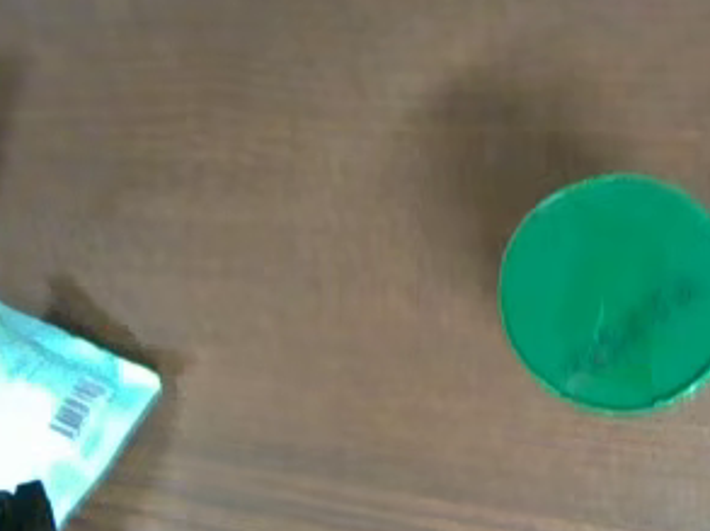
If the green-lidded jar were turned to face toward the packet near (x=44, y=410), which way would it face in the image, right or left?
left
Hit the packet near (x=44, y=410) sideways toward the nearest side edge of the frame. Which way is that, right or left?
left
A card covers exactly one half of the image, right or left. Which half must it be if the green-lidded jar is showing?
left
